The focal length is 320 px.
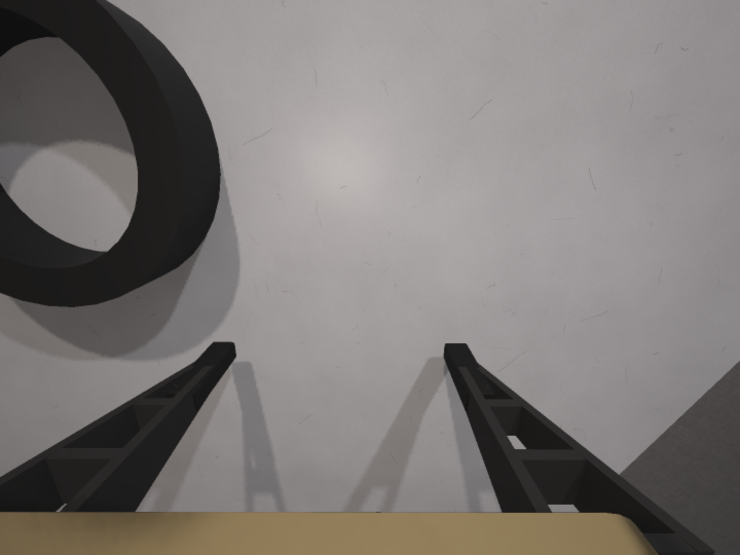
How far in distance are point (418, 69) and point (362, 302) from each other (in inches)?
3.54

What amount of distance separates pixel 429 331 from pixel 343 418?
2.49 inches

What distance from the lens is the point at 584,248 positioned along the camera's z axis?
5.03 inches

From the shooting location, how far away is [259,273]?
0.442 ft

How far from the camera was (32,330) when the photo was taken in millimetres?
147

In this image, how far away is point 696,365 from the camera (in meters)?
0.14

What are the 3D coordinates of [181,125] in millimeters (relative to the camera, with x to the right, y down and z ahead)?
(-58, -47, 98)

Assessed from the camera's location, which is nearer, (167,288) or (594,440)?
(167,288)

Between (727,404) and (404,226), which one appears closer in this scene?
(404,226)

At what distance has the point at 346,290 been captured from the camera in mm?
136

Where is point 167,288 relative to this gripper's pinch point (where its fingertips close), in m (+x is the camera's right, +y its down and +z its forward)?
(-0.076, -0.026, 0.002)

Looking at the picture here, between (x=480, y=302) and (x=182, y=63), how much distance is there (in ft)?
0.47

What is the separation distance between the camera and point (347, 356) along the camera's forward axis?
0.481ft

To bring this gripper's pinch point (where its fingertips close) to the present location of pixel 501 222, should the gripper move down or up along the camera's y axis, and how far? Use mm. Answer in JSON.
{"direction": "up", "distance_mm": 53}

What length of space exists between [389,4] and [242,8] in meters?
0.05

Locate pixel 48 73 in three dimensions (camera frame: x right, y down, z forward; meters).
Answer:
(-0.114, -0.073, 0.113)

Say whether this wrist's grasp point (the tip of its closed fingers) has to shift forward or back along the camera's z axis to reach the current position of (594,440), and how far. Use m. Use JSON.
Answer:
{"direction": "forward", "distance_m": 0.023}

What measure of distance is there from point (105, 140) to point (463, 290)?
0.15 m

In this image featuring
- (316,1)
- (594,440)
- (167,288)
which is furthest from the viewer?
(594,440)

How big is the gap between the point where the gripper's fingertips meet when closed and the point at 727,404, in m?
1.76

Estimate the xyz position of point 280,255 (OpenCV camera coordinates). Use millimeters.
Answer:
(-37, -9, 132)

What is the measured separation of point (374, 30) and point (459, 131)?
0.04 m

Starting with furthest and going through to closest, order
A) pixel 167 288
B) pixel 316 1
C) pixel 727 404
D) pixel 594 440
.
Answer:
1. pixel 727 404
2. pixel 594 440
3. pixel 167 288
4. pixel 316 1

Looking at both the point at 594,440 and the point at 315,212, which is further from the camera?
the point at 594,440

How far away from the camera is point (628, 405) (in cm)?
15.1

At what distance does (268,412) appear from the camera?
0.16 metres

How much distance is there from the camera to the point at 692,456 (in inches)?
49.86
